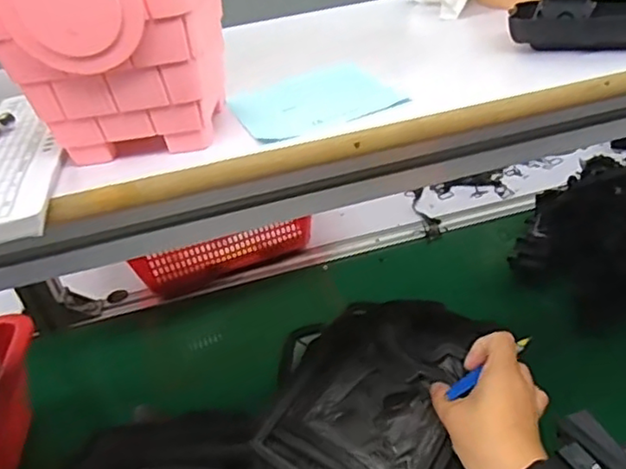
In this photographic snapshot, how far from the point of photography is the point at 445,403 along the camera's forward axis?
507 mm

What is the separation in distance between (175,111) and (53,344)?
2.049 feet

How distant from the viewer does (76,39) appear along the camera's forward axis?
34.2 centimetres

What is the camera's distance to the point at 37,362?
35.38 inches

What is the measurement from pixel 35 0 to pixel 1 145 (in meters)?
0.13

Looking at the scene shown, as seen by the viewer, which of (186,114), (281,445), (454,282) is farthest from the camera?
(454,282)

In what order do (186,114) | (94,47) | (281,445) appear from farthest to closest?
1. (281,445)
2. (186,114)
3. (94,47)

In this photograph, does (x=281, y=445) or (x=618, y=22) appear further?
(x=281, y=445)

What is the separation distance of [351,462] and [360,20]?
0.41 m

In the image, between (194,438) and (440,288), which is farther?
(440,288)

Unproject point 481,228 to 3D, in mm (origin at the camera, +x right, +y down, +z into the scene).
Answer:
(242, -9, 888)

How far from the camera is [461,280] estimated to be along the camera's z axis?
0.89m

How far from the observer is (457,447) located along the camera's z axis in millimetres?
480

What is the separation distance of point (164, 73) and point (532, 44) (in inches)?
10.26

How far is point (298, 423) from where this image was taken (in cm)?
59.8

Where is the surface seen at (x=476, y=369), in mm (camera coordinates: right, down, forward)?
(136, 111, 517)

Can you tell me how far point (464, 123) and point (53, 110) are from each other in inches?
9.50

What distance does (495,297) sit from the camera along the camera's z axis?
0.87 m

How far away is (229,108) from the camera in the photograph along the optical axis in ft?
1.48

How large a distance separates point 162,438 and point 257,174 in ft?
1.19

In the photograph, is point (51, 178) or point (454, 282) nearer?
point (51, 178)

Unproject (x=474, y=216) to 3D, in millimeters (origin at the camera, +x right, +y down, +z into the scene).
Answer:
(243, -27, 929)

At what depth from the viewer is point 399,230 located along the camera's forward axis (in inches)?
37.16
